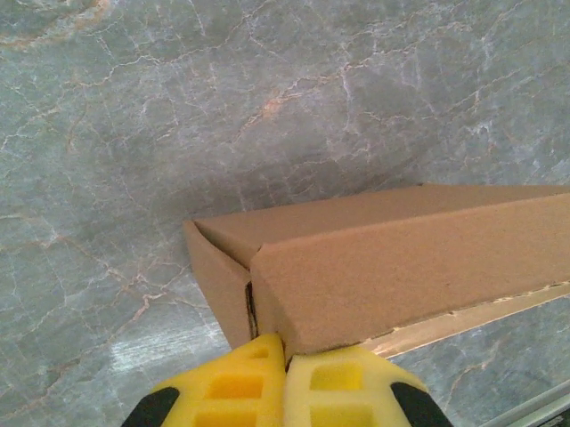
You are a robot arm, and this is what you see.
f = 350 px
Q: Checking: how far is the surface at (326, 140) from my camera right now? Tell me briefly.
A: That's 25.9 centimeters.
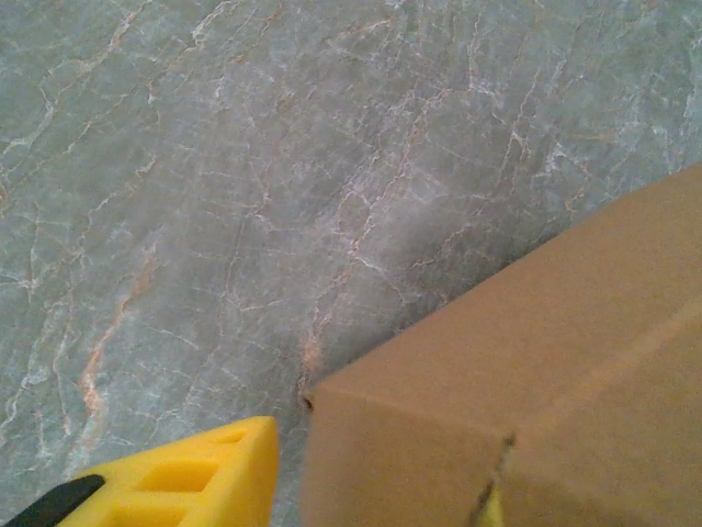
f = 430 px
Q: Checking: how far is the surface at (120, 499) from my camera right now? Tell me briefly.
A: That's 6.7 centimeters.
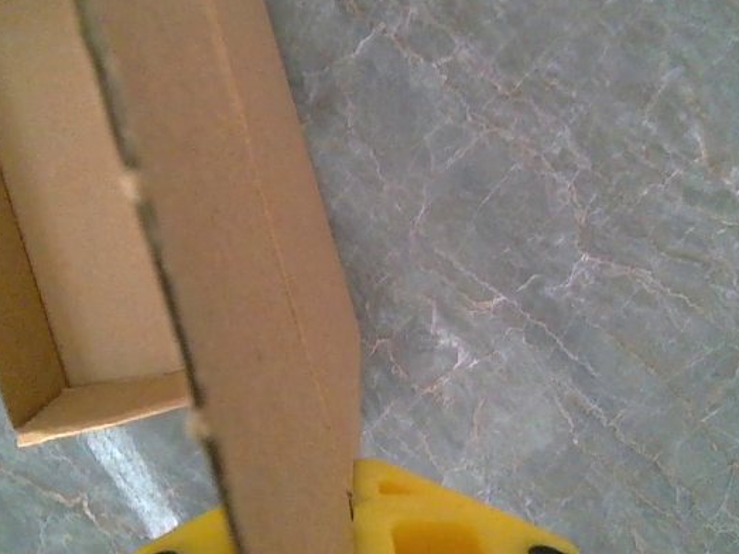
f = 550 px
Q: Checking: how far is the surface at (572, 420) from my camera right now? Tell me briefly.
A: That's 26.2 centimeters.
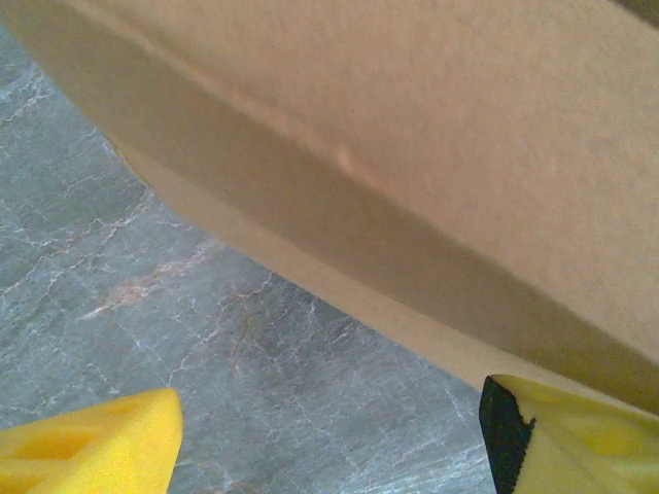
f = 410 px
Q: Checking: how far is the surface at (220, 453) from my camera right now? Tell me briefly.
A: That's 19.0 centimeters.
